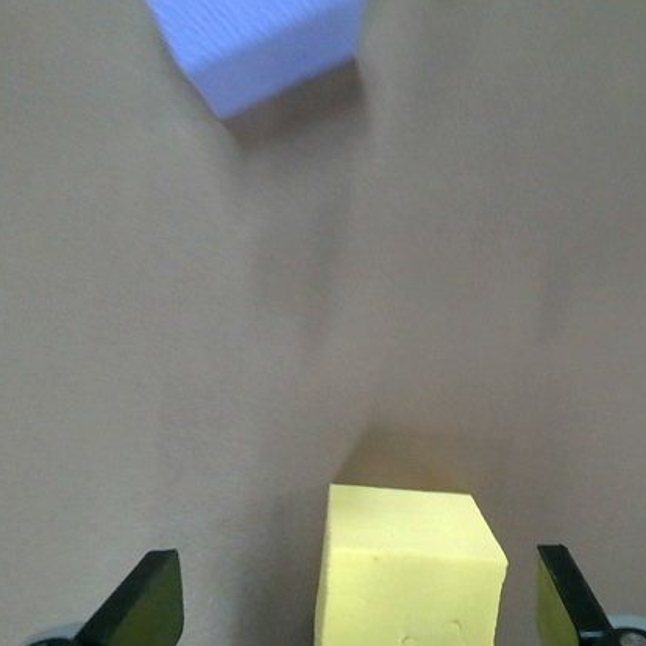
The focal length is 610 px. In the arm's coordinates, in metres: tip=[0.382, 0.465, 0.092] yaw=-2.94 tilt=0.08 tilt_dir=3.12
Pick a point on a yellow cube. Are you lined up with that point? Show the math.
Yellow cube: at (411, 599)
Going straight down, the gripper lands at: (354, 450)
Error right in the picture ≈ 0.018 m
Error up in the picture ≈ -0.033 m
Picture right, in the arm's axes = (cos(yaw), sin(yaw)) = (cos(-2.94), sin(-2.94)) = (-0.980, -0.200)
Picture up, in the arm's axes = (-sin(yaw), cos(yaw)) = (0.200, -0.980)
Move = error right · picture right + error up · picture up = 0.018 · (-0.980, -0.200) + (-0.033) · (0.200, -0.980) = (-0.024, 0.029) m
New position = tip + move = (0.382, 0.465) + (-0.024, 0.029) = (0.358, 0.494) m
Distance to move = √((-0.024)² + 0.029²) = 0.038 m
Lined up (within 0.02 m)? 0.038 ≥ 0.02, so no
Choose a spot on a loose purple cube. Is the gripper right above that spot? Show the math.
Loose purple cube: at (250, 22)
Going straight down, the gripper lands at: (354, 450)
Error right in the picture ≈ -0.028 m
Error up in the picture ≈ 0.151 m
Picture right, in the arm's axes = (cos(yaw), sin(yaw)) = (cos(-2.94), sin(-2.94)) = (-0.980, -0.200)
Picture up, in the arm's axes = (-sin(yaw), cos(yaw)) = (0.200, -0.980)
Move = error right · picture right + error up · picture up = -0.028 · (-0.980, -0.200) + 0.151 · (0.200, -0.980) = (0.058, -0.142) m
New position = tip + move = (0.382, 0.465) + (0.058, -0.142) = (0.440, 0.323) m
Distance to move = √(0.058² + (-0.142)²) = 0.153 m
Lined up (within 0.02 m)? 0.153 ≥ 0.02, so no
